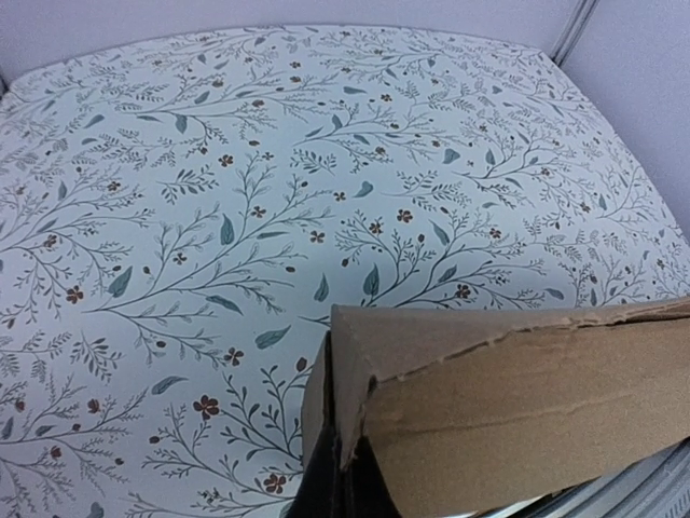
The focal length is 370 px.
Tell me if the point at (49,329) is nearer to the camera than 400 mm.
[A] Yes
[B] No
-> A
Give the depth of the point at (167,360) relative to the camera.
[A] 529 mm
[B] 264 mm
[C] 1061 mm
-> B
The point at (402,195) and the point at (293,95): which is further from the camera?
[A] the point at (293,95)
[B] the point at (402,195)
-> A
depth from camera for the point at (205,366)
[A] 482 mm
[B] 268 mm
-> B
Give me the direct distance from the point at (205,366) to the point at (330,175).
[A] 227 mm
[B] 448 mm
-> A
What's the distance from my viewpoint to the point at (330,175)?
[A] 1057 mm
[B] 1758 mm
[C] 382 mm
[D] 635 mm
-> C
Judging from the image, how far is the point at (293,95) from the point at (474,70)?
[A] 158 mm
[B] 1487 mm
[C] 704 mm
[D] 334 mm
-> D
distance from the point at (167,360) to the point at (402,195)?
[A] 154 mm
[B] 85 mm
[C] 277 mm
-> C
